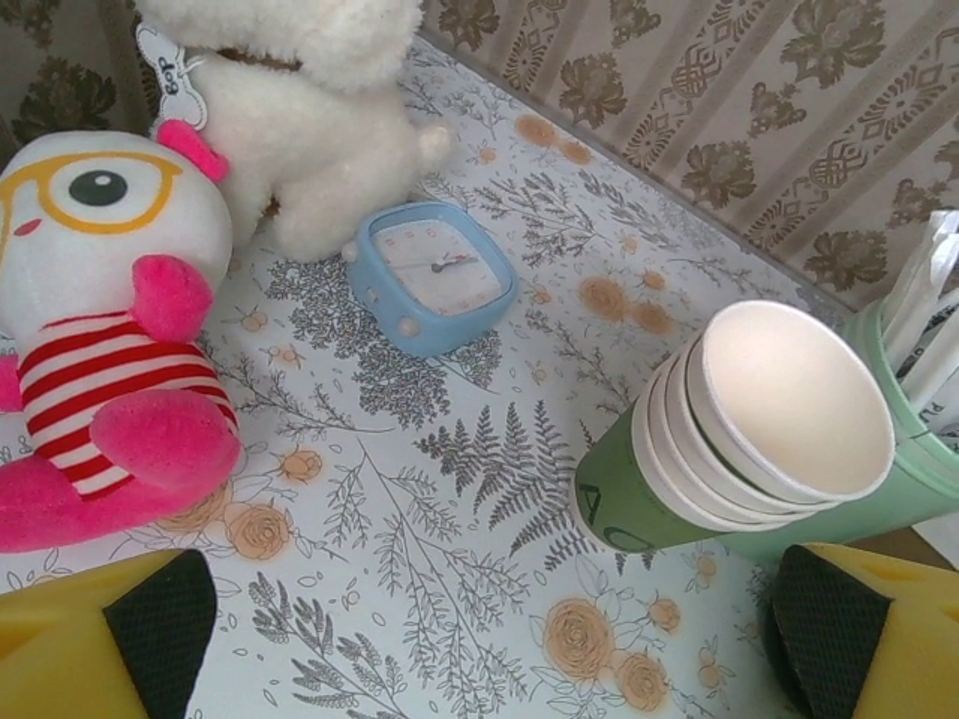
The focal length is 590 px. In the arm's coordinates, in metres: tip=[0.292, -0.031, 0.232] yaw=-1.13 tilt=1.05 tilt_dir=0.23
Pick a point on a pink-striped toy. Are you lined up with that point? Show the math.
Pink-striped toy: at (104, 345)
Where the gripper would land if it went straight down: (334, 672)
Gap right in the image ≈ -0.117 m
Gap up in the image ≈ 0.114 m
Image right, in the arm's axes = (cos(yaw), sin(yaw)) = (cos(-1.13), sin(-1.13)) = (0.427, -0.904)
Image up, in the arm's axes = (-sin(yaw), cos(yaw)) = (0.904, 0.427)
Move = gap right · image right + gap up · image up = -0.117 · (0.427, -0.904) + 0.114 · (0.904, 0.427) = (0.053, 0.154) m
New position = tip + move = (0.292, -0.031) + (0.053, 0.154) = (0.345, 0.123) m
Distance to move = √(0.053² + 0.154²) = 0.163 m
Lined up (within 0.02 m)? 0.163 ≥ 0.02, so no
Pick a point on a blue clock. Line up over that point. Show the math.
Blue clock: at (433, 273)
Where the gripper would land if it went straight down: (334, 672)
Gap right in the image ≈ 0.029 m
Gap up in the image ≈ 0.218 m
Image right, in the arm's axes = (cos(yaw), sin(yaw)) = (cos(-1.13), sin(-1.13)) = (0.427, -0.904)
Image up, in the arm's axes = (-sin(yaw), cos(yaw)) = (0.904, 0.427)
Move = gap right · image right + gap up · image up = 0.029 · (0.427, -0.904) + 0.218 · (0.904, 0.427) = (0.209, 0.067) m
New position = tip + move = (0.292, -0.031) + (0.209, 0.067) = (0.501, 0.036) m
Distance to move = √(0.209² + 0.067²) = 0.219 m
Lined up to begin with (within 0.02 m)? 0.219 ≥ 0.02, so no
